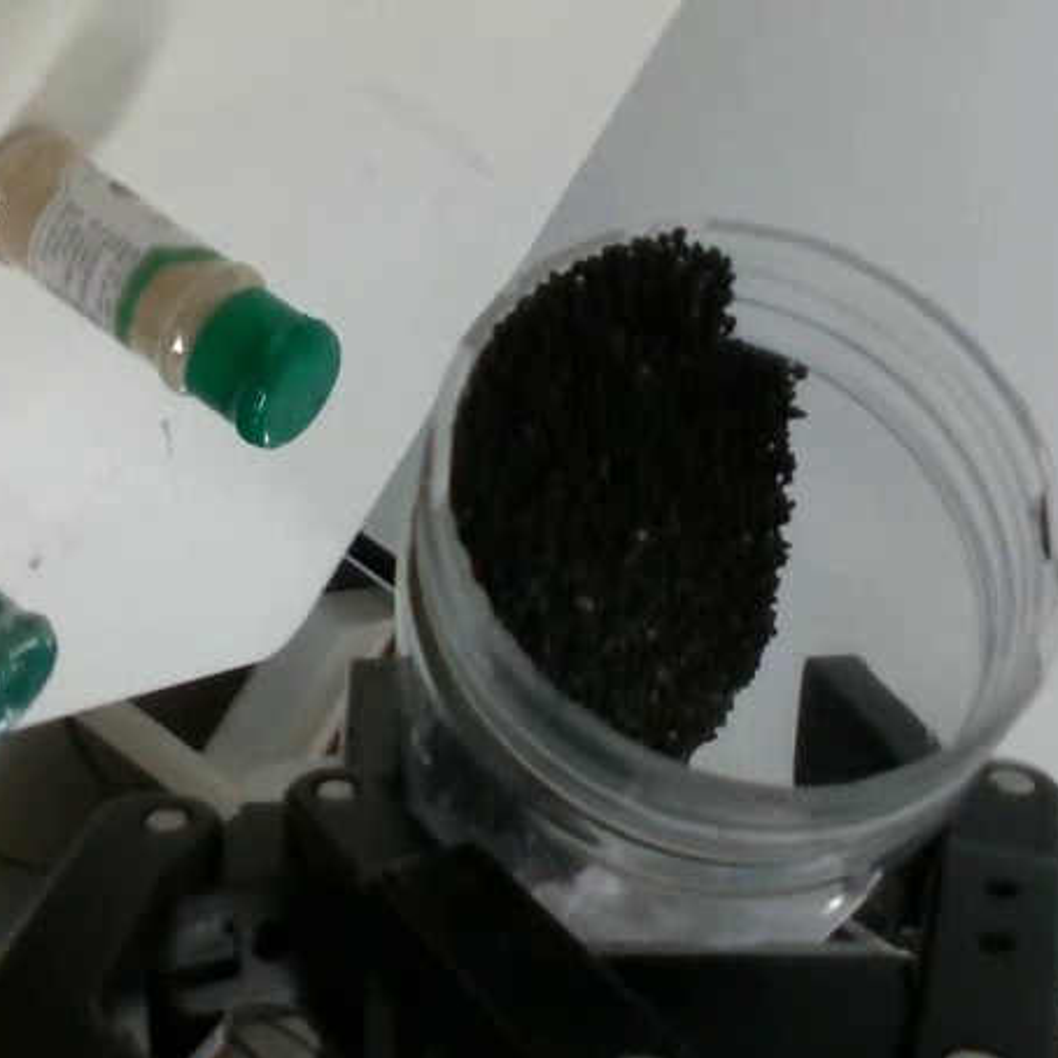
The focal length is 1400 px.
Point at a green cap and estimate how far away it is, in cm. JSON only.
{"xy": [266, 362], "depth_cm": 34.3}
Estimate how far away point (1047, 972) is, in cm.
10.7
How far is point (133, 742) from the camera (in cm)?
122.2
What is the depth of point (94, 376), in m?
0.475
